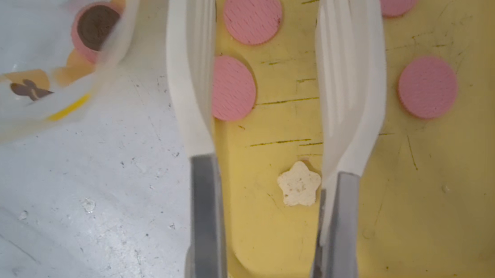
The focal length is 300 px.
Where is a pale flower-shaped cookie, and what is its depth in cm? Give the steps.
Position in the image: (299, 183)
Endpoints: (283, 202), (314, 172)
Size in the image = √((314 - 283)² + (202 - 172)²) = 43 px
Physical size ≈ 3.0 cm
Distance from the camera = focal length × physical size / size in the image = 300 × 3.0 / 43 = 20.9 cm
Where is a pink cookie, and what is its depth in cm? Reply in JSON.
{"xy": [252, 6], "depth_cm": 21.8}
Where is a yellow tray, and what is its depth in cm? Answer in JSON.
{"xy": [442, 209], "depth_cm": 22.0}
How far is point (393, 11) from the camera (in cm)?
22.0
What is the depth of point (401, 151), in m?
0.221
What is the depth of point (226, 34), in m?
0.221
